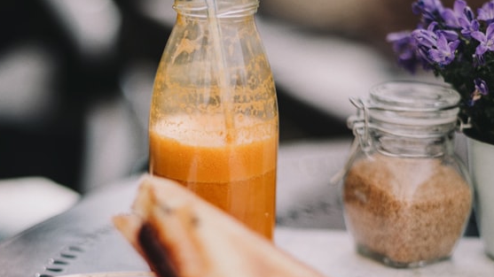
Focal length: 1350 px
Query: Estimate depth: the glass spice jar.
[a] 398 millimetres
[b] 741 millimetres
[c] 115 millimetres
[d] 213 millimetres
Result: b
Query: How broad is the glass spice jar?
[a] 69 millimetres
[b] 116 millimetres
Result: a
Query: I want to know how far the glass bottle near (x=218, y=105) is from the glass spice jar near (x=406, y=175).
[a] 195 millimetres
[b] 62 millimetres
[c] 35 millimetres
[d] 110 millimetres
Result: d
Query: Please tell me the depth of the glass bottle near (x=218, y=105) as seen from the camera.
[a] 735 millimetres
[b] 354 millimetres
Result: a
